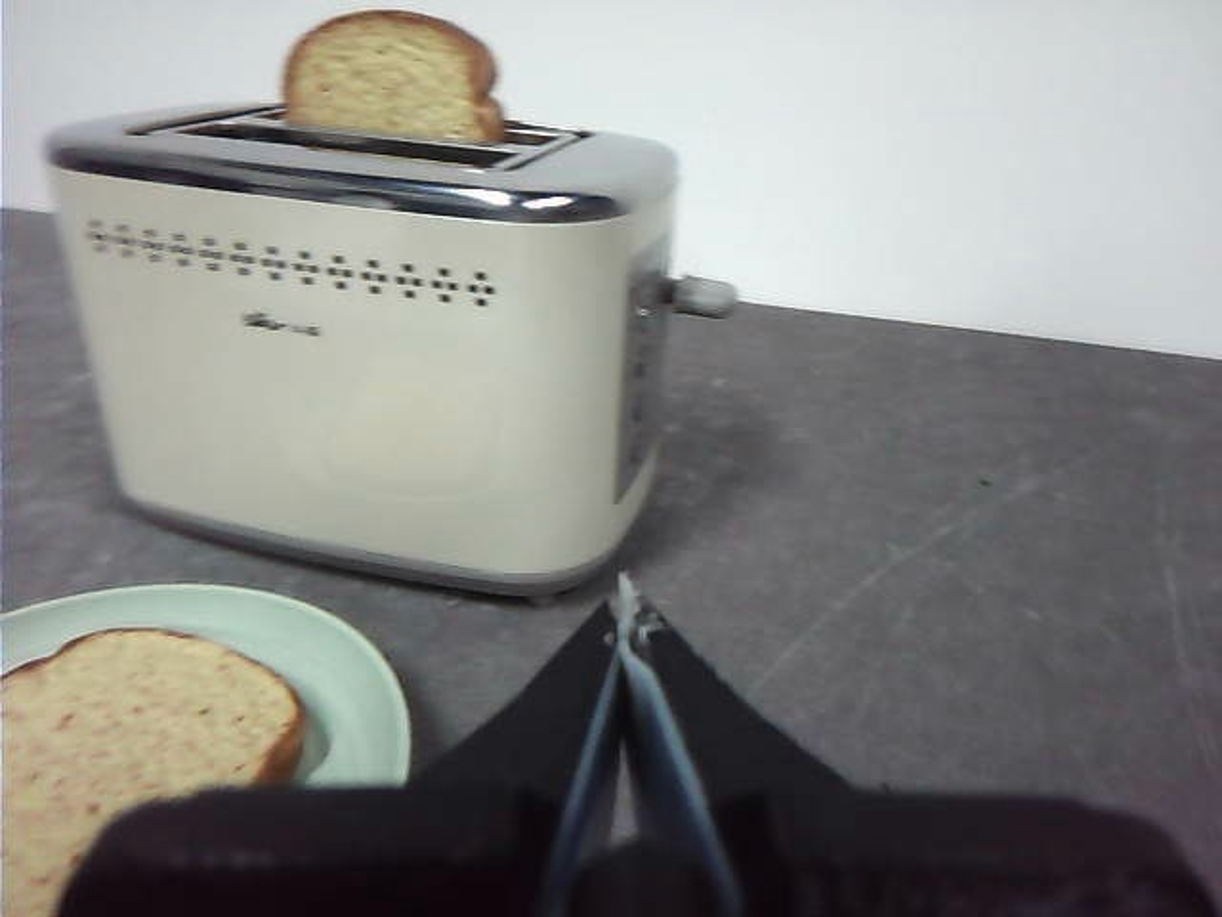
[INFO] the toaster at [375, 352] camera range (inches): 12.7
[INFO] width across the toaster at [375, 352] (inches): 9.5
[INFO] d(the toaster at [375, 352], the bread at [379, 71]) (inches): 5.6
